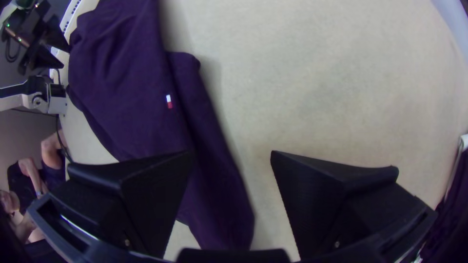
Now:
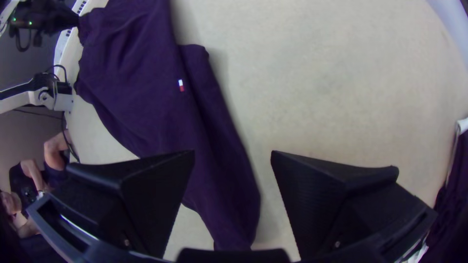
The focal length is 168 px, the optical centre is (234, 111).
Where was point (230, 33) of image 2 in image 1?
[224, 39]
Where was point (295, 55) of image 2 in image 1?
[297, 67]
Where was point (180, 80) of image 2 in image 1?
[167, 95]
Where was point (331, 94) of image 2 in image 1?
[334, 112]
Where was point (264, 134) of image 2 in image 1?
[258, 154]
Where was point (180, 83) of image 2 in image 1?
[168, 99]
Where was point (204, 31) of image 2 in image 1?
[196, 36]
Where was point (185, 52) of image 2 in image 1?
[173, 61]
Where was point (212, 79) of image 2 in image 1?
[202, 92]
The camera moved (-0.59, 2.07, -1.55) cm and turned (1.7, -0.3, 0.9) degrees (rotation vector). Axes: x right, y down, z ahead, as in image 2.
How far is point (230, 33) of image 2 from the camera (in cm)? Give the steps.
Match in image 1: (224, 39)
Lens distortion: too large to triangulate
Depth by eye ≈ 17.6 cm
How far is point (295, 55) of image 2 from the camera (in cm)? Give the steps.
Match in image 1: (297, 67)
Lens distortion: too large to triangulate
Depth by eye ≈ 15.7 cm
